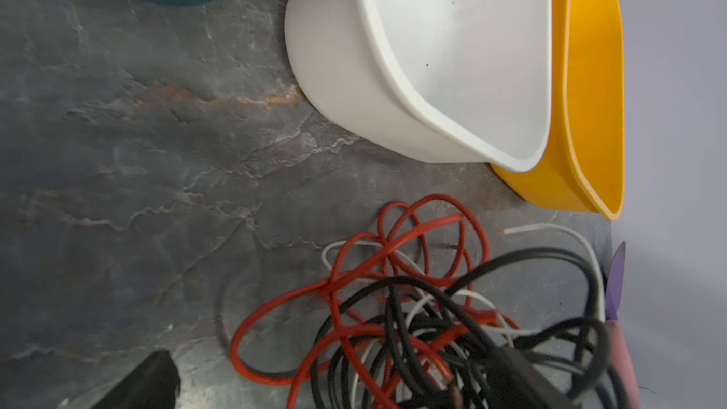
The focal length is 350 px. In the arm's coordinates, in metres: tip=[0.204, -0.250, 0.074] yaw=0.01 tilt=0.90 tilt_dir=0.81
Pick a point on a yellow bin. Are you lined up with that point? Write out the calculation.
Yellow bin: at (576, 179)
Where the gripper would land if it went straight down: (220, 325)
Error right in the picture ≈ 0.221 m
Error up in the picture ≈ 0.065 m
Picture right, in the arm's axes = (cos(yaw), sin(yaw)) = (cos(0.01), sin(0.01)) = (1.000, 0.010)
Picture up, in the arm's axes = (-sin(yaw), cos(yaw)) = (-0.010, 1.000)
Move = error right × picture right + error up × picture up = 0.221 × (1.000, 0.010) + 0.065 × (-0.010, 1.000) = (0.220, 0.067) m
New position = tip + move = (0.204, -0.250) + (0.220, 0.067) = (0.424, -0.183) m
Length of the move = √(0.220² + 0.067²) = 0.230 m
Lined up (within 0.02 m)? 0.230 ≥ 0.02, so no
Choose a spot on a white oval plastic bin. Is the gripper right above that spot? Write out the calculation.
White oval plastic bin: at (417, 23)
Where the gripper would land if it went straight down: (220, 325)
Error right in the picture ≈ 0.131 m
Error up in the picture ≈ 0.163 m
Picture right, in the arm's axes = (cos(yaw), sin(yaw)) = (cos(0.01), sin(0.01)) = (1.000, 0.010)
Picture up, in the arm's axes = (-sin(yaw), cos(yaw)) = (-0.010, 1.000)
Move = error right × picture right + error up × picture up = 0.131 × (1.000, 0.010) + 0.163 × (-0.010, 1.000) = (0.129, 0.164) m
New position = tip + move = (0.204, -0.250) + (0.129, 0.164) = (0.333, -0.086) m
Length of the move = √(0.129² + 0.164²) = 0.209 m
Lined up (within 0.02 m)? 0.209 ≥ 0.02, so no
